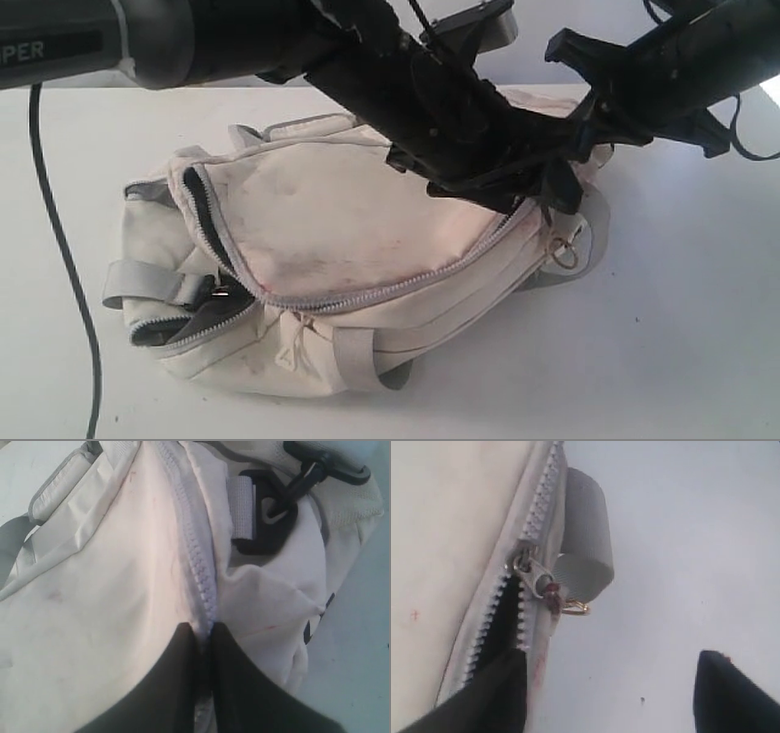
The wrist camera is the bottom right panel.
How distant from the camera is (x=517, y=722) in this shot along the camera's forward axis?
0.389 ft

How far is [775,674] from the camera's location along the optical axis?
1.317ft

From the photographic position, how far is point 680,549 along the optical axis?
1.215 feet

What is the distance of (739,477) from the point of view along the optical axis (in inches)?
17.01

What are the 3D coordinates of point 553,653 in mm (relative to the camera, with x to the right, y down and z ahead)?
(-23, 47, 295)

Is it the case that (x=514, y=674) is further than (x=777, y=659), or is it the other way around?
(x=777, y=659)

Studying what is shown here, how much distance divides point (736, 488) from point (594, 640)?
0.242m

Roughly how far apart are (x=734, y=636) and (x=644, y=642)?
0.353ft

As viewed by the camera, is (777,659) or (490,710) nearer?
(490,710)

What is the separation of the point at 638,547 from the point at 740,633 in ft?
0.444

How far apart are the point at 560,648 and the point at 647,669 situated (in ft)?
0.257

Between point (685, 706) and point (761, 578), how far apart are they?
167 millimetres

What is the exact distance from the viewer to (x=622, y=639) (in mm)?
323

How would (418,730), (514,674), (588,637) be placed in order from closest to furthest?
(418,730)
(514,674)
(588,637)

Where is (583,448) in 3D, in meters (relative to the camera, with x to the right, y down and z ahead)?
(-0.002, -0.118, 0.341)

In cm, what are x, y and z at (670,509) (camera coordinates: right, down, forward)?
(7.9, -7.3, 37.4)

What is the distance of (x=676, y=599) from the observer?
0.357 m

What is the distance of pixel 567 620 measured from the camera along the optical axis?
0.305 metres

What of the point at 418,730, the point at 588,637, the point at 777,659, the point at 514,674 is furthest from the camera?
the point at 777,659

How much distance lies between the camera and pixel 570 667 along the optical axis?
29.8cm

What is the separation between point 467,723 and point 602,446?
0.311m

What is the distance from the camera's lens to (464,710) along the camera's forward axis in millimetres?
84

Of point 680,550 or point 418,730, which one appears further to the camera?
point 680,550
